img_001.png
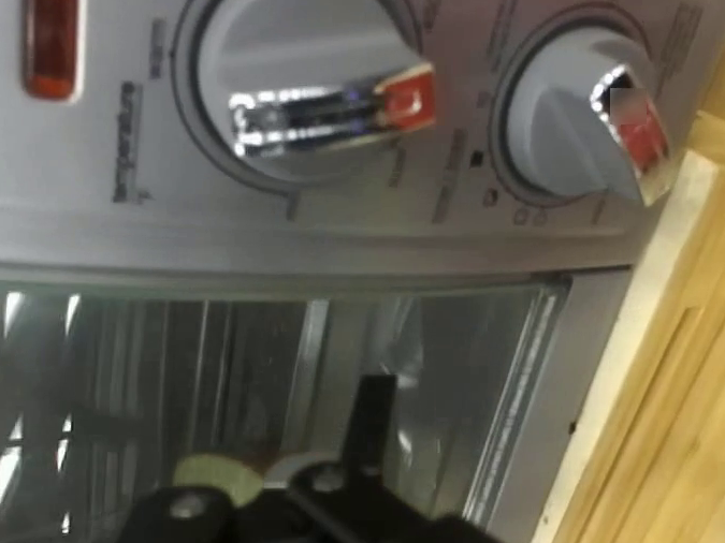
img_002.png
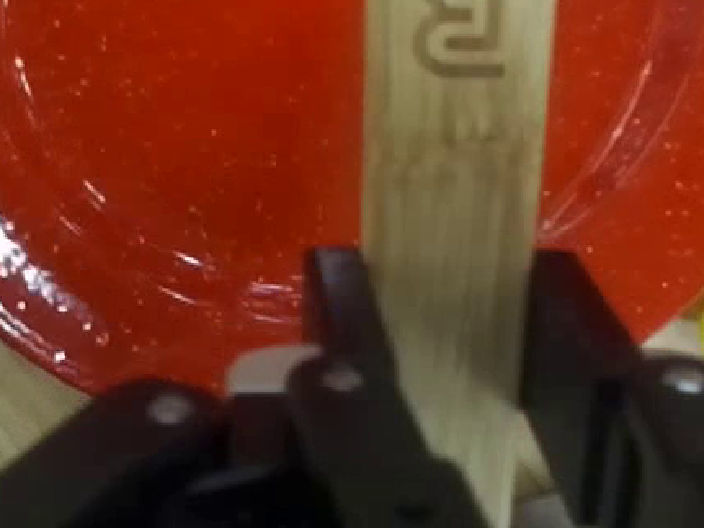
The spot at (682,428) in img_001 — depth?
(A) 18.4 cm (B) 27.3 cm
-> (B)
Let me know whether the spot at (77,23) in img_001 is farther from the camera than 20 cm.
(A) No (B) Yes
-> (A)
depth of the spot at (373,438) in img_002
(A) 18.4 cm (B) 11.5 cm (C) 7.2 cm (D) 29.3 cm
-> (B)
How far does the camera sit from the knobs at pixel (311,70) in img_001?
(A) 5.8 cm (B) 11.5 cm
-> (B)
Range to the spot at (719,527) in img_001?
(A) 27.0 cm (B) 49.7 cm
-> (A)
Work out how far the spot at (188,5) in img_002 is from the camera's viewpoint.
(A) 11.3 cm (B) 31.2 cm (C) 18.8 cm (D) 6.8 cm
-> (B)
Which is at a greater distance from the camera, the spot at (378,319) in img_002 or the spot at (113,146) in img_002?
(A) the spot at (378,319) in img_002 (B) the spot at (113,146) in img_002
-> (B)
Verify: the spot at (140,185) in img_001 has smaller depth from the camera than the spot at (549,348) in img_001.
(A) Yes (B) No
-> (A)
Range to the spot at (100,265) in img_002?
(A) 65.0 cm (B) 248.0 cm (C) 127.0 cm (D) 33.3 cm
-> (D)
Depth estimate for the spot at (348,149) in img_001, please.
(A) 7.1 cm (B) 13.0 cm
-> (B)
